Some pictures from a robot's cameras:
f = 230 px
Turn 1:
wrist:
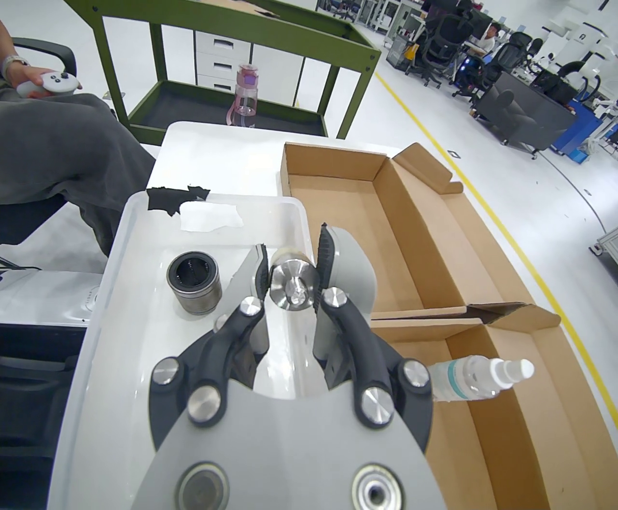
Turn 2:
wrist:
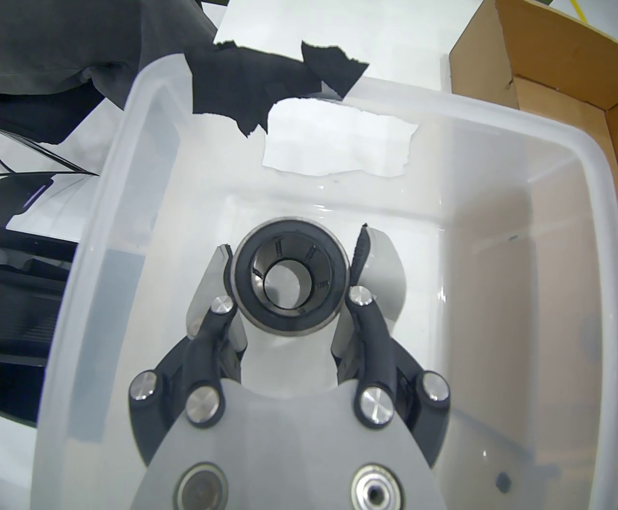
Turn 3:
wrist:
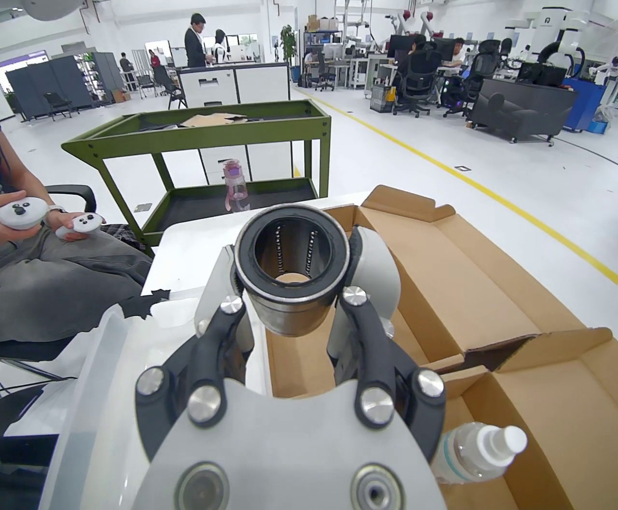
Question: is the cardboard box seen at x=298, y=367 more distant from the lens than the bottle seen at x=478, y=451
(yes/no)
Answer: Yes.

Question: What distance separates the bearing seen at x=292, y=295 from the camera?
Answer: About 3.8 inches.

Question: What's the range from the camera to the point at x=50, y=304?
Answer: About 18.1 inches.

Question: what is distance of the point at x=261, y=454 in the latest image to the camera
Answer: About 1.9 inches.

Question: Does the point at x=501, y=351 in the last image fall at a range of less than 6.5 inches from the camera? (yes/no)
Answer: No.

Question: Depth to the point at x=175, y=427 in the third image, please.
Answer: About 2.0 inches.

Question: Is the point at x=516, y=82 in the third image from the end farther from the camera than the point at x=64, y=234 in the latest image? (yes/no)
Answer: Yes.

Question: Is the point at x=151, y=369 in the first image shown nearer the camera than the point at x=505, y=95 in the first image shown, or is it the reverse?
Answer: The point at x=151, y=369 in the first image shown.

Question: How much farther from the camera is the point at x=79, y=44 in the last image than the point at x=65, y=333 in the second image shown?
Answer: 177.5 inches.

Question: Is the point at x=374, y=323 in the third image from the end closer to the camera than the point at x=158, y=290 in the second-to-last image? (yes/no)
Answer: No.

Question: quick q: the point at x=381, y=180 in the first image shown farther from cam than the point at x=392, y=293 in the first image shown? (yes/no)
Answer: Yes.

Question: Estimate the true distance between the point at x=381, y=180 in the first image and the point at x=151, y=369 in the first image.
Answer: About 19.3 inches.

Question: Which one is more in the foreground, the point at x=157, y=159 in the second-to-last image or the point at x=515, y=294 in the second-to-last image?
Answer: The point at x=157, y=159 in the second-to-last image.

